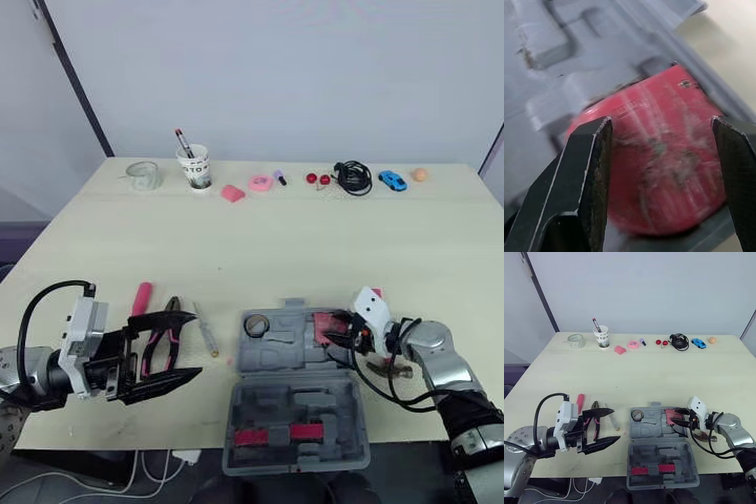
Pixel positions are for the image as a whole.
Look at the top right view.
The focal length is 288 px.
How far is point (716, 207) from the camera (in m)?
0.092
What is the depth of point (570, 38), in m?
0.158
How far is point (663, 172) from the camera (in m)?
0.097
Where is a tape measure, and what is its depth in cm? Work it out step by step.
Position in the image: (657, 153)
Edges: (623, 89), (698, 223)
Apparent size = sqrt((698 - 623)^2 + (223 - 89)^2) = 154 px
Actual size: about 5.8 cm
Distance from the camera = focal length * actual size / apparent size = 288 * 5.8 / 154 = 10.8 cm
